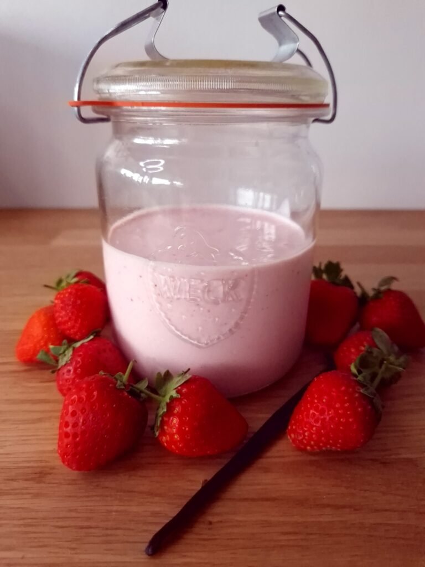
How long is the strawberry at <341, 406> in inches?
2.3 in
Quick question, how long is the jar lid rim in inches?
3.8 in
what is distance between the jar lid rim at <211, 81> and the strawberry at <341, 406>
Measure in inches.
5.7 in
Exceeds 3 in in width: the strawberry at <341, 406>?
Nope
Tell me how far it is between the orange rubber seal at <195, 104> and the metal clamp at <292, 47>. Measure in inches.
2.9 in
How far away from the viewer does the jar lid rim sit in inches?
12.8 in
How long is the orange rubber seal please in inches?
4.3 in
